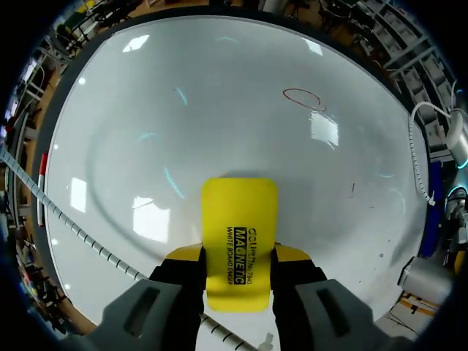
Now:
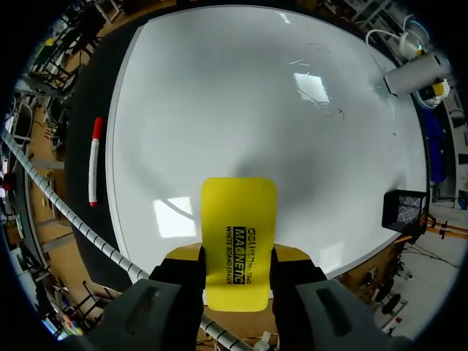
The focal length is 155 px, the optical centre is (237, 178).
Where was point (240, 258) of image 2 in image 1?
moved
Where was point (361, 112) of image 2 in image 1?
[330, 242]
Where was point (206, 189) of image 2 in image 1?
moved
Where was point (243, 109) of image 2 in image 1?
[112, 216]
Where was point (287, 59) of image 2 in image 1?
[210, 127]
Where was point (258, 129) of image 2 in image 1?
[123, 247]
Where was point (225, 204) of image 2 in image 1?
moved
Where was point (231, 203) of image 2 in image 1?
moved
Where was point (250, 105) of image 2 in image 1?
[119, 214]
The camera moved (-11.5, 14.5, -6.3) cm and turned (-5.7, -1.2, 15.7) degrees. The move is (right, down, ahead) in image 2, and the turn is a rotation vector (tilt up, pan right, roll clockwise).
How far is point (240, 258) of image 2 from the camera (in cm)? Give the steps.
Same point in image 1: it moved, so can't triangulate
Depth ≈ 8.8 cm
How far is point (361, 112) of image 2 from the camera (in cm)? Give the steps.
Same point in image 1: (330, 242)
Lens distortion: too large to triangulate
Depth ≈ 19.4 cm
